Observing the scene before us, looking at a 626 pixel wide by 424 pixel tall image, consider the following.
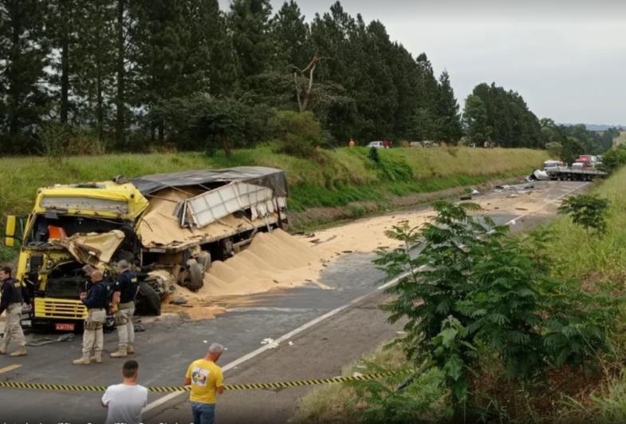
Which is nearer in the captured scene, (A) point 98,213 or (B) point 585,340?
(B) point 585,340

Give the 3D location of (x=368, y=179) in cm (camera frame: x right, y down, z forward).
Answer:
(394, -231, 4794)

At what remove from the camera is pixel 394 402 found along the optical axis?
751 cm

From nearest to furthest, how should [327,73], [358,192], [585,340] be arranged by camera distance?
[585,340] < [358,192] < [327,73]

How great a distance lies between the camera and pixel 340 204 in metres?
40.8

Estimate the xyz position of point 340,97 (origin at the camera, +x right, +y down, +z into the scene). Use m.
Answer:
(1.95, -8.21, 48.91)

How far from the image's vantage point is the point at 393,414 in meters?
7.51

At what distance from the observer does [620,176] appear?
3897 centimetres

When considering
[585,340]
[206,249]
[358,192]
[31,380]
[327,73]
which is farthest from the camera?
[327,73]

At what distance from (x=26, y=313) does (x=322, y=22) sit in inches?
2109

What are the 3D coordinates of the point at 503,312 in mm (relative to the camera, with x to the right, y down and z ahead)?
(2051, 1082, 7309)

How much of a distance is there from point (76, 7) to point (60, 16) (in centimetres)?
165

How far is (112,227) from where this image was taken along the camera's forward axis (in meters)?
15.4

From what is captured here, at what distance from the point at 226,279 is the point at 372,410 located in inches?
489

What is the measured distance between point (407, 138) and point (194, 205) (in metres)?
57.8

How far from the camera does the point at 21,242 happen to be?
581 inches

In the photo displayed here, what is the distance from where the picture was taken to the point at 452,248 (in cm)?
834

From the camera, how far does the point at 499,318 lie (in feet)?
23.5

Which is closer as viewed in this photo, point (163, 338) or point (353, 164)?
point (163, 338)

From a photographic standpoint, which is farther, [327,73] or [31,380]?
[327,73]

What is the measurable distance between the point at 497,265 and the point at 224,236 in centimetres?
1353

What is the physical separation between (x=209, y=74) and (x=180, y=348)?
34724 millimetres

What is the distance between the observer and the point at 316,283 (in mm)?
20188
